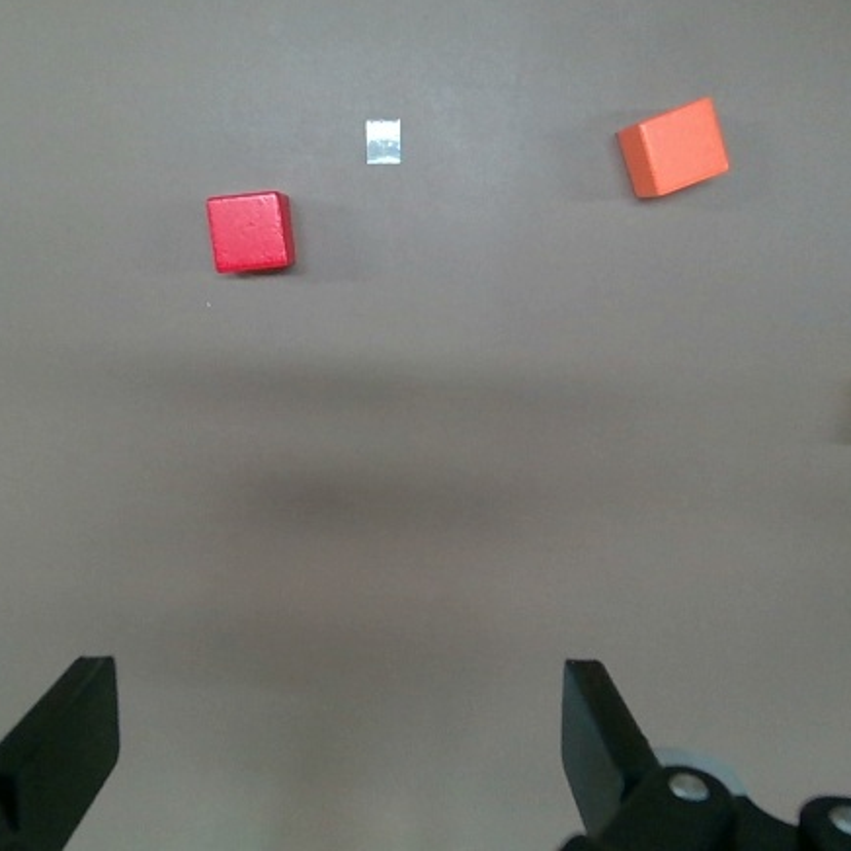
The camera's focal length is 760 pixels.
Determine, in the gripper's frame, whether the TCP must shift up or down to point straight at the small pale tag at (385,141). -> Up.
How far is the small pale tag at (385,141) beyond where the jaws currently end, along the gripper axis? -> 38.2cm.
